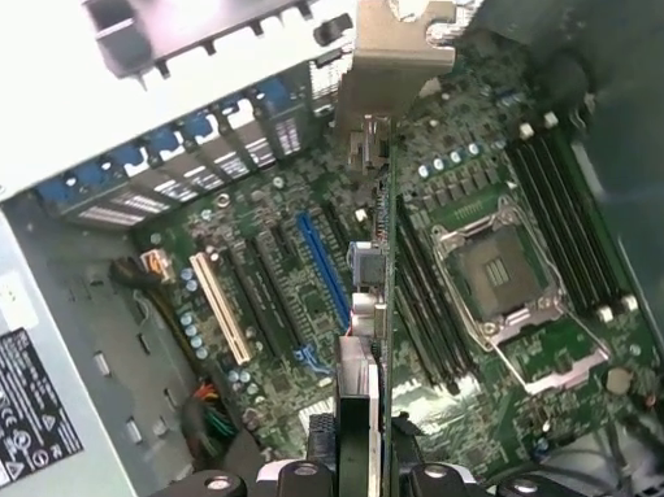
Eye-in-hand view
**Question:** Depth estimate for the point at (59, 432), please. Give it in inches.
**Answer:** It's 9.2 inches away.

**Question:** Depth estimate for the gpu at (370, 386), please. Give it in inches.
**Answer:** It's 5.2 inches away.

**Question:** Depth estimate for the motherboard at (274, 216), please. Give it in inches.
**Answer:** It's 15.1 inches away.

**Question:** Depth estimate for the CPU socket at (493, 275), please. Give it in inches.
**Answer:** It's 15.1 inches away.

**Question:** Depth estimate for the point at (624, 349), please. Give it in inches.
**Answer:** It's 15.1 inches away.

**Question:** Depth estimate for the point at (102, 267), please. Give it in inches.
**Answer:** It's 12.3 inches away.

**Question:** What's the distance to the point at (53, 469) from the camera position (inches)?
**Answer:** 9.1 inches, roughly.

